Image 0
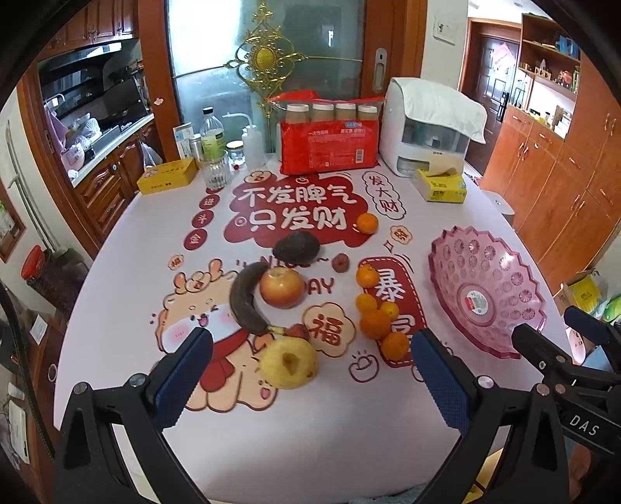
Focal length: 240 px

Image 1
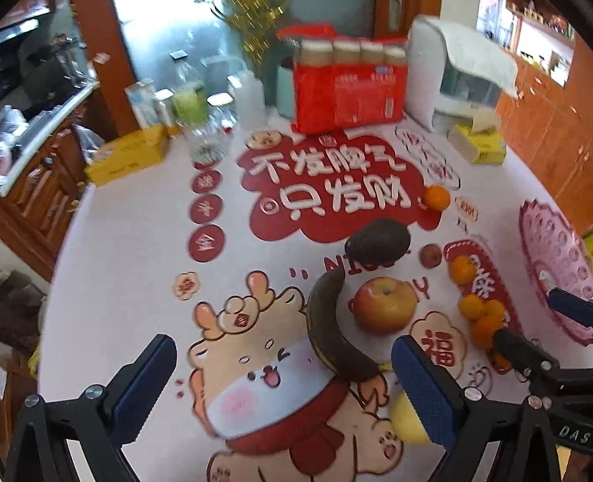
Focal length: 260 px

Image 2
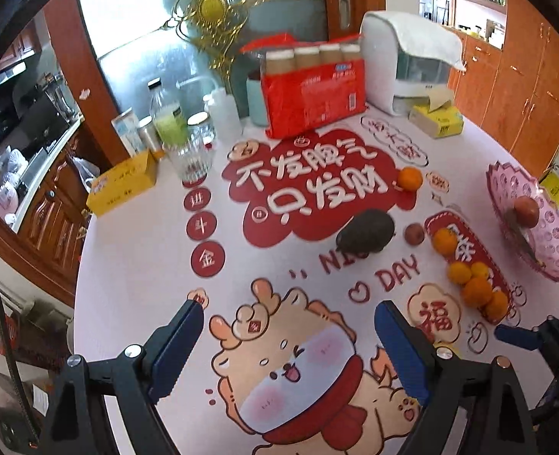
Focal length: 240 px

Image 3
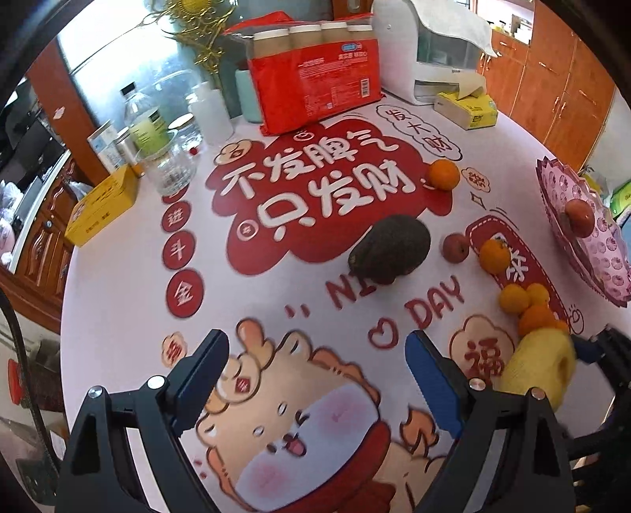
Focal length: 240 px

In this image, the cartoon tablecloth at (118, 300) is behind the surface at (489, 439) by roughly 21 cm.
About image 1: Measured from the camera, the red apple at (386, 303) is 23 cm away.
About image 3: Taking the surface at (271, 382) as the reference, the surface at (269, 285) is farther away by 5 cm.
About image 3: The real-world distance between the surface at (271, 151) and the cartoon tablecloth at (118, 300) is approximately 33 cm.
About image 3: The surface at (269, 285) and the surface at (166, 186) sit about 26 cm from each other.
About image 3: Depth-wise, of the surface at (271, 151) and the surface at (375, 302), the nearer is the surface at (375, 302).
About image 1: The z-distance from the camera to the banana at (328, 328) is 25 cm.
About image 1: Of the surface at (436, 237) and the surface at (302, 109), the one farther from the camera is the surface at (302, 109).
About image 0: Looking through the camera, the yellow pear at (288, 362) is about 26 cm away.
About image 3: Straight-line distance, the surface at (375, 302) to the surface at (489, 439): 18 cm.
